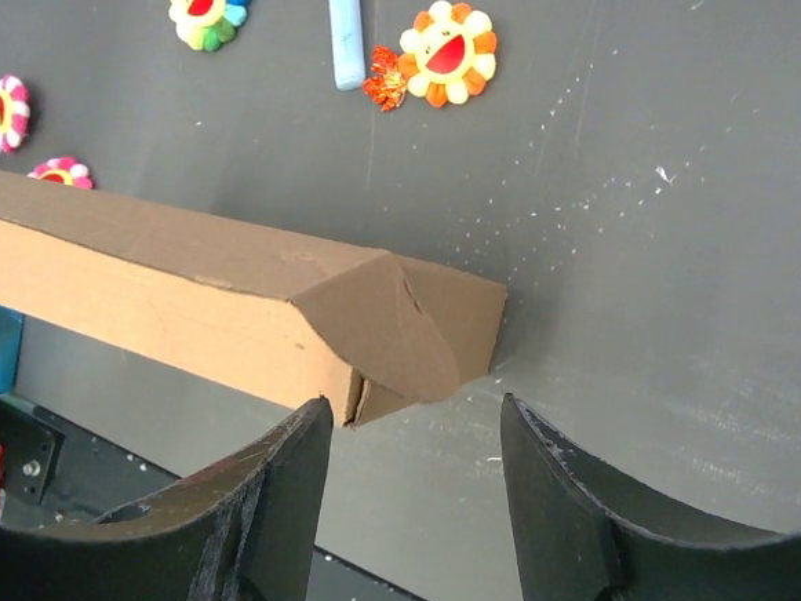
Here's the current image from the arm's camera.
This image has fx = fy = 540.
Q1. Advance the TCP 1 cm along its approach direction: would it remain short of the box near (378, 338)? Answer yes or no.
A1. Yes

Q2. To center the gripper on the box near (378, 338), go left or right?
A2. Left

